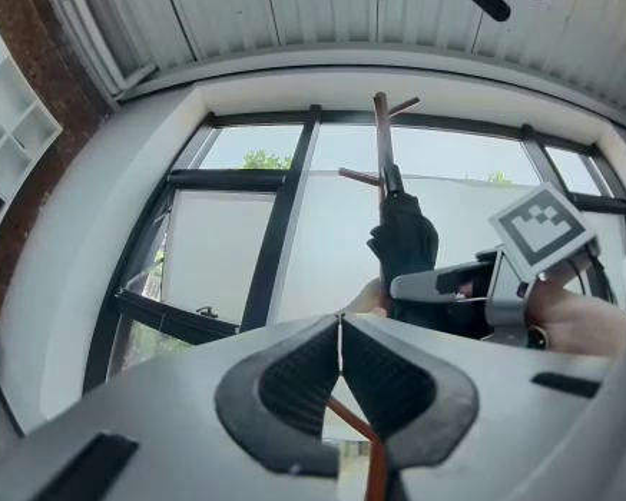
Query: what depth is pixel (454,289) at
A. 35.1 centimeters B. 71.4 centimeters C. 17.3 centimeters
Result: C. 17.3 centimeters
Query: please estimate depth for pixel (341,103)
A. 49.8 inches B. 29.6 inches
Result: A. 49.8 inches
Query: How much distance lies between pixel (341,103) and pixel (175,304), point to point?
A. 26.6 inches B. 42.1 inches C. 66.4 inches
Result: C. 66.4 inches
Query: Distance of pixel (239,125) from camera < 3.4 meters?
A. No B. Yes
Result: B. Yes
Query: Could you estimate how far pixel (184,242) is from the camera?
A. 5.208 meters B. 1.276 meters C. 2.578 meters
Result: B. 1.276 meters
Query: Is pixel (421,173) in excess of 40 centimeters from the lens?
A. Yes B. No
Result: A. Yes
